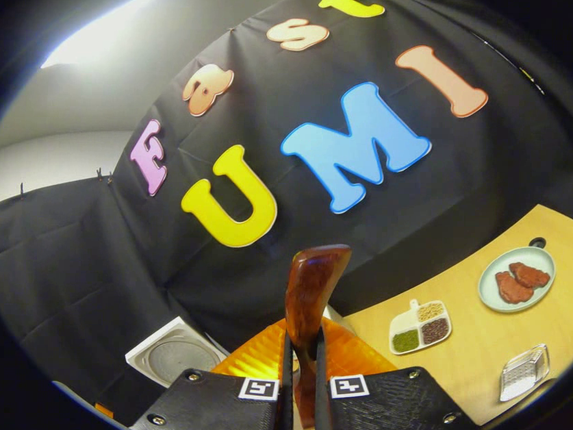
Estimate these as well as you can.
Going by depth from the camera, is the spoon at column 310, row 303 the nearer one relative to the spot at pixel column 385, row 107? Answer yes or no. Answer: yes
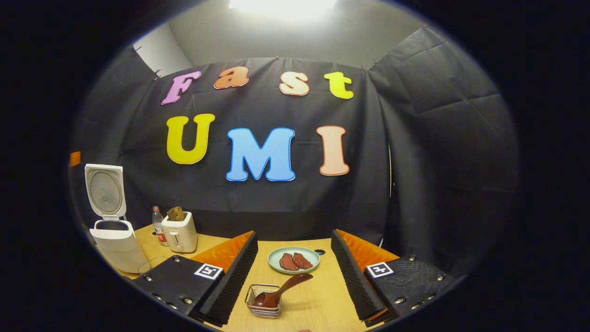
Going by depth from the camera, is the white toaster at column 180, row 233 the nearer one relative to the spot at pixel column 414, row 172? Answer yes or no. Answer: yes
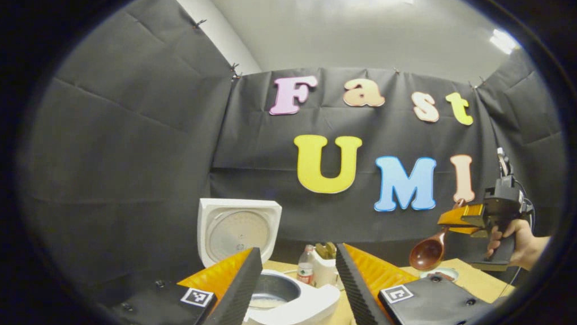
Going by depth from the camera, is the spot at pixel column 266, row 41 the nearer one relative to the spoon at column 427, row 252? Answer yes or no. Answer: no
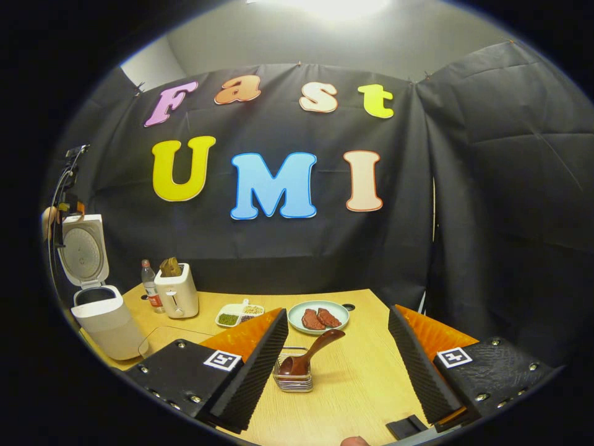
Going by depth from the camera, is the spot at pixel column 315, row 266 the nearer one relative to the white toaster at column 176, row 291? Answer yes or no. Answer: no
